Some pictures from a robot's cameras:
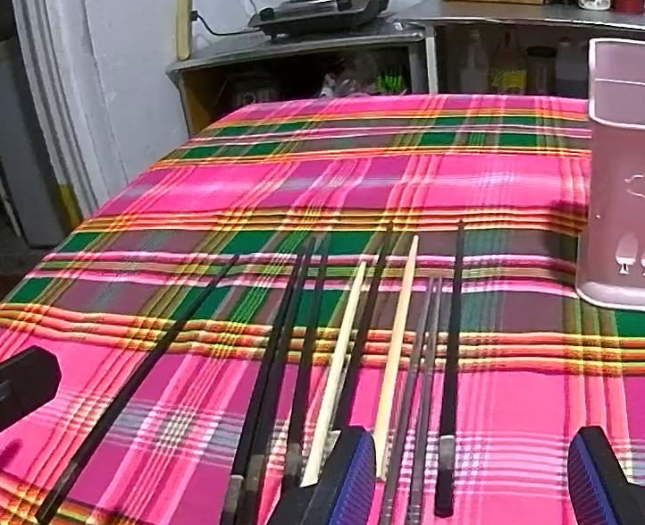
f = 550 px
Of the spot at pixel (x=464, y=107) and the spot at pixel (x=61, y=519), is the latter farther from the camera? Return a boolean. False
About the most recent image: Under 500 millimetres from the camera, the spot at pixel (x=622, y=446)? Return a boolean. True
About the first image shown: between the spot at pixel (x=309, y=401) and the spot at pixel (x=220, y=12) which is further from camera The spot at pixel (x=220, y=12)
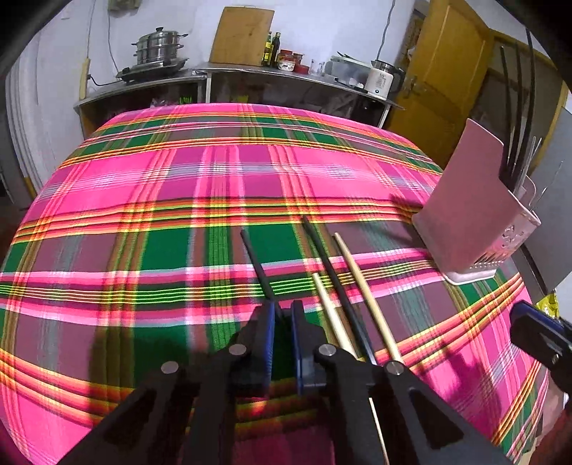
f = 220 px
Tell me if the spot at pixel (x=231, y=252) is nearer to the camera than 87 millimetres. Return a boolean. False
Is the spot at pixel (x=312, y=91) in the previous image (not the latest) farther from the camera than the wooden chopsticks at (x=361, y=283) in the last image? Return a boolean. True
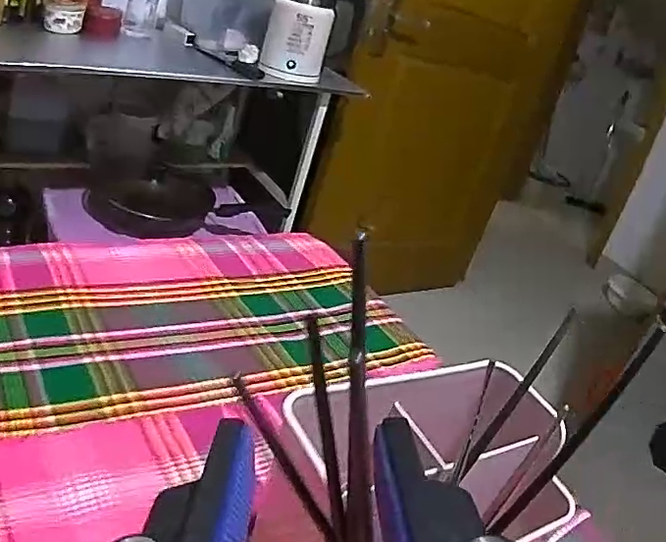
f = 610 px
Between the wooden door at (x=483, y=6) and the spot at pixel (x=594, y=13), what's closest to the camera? The wooden door at (x=483, y=6)
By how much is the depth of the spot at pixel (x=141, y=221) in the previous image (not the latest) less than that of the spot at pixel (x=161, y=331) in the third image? 345 millimetres
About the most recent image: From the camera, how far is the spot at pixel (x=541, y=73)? Around 1915 millimetres
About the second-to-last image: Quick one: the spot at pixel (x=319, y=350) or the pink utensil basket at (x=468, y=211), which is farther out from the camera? The pink utensil basket at (x=468, y=211)
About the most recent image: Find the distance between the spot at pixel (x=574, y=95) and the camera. Around 3464 millimetres
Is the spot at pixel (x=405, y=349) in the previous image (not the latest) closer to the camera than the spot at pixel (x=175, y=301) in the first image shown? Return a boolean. True
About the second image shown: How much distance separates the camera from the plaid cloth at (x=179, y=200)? Around 170 millimetres
